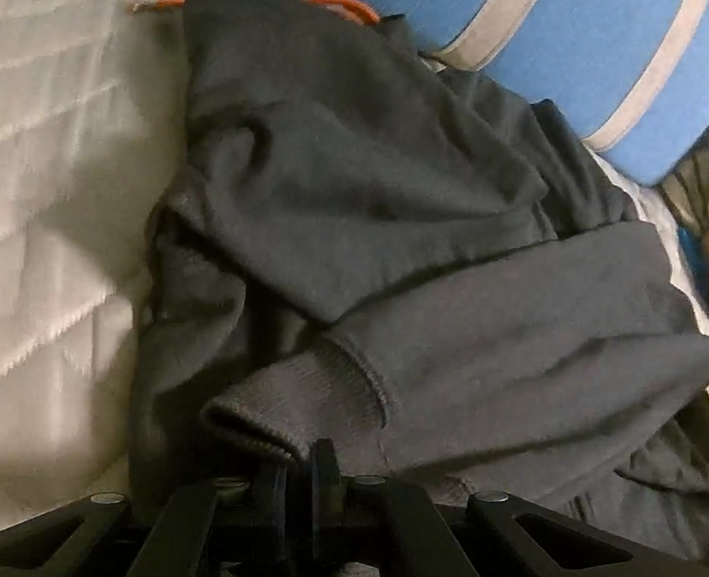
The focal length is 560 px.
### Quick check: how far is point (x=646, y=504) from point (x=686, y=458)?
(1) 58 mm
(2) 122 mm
(1) 58 mm

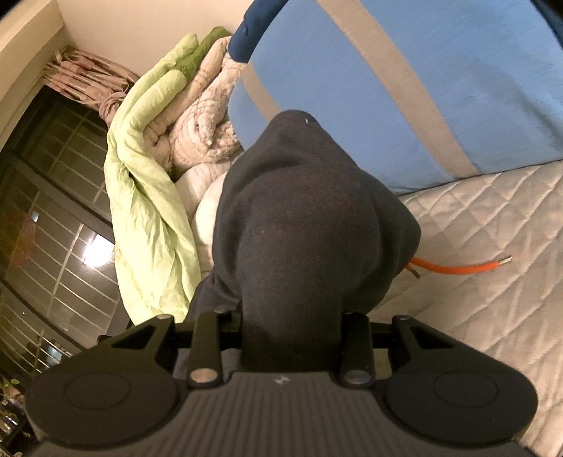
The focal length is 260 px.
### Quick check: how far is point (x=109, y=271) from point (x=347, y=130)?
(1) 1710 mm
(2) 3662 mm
(1) 1710 mm

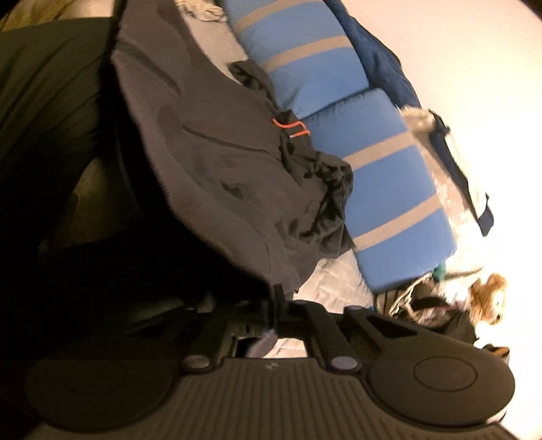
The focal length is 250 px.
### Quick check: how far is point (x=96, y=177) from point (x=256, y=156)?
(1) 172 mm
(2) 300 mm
(2) 300 mm

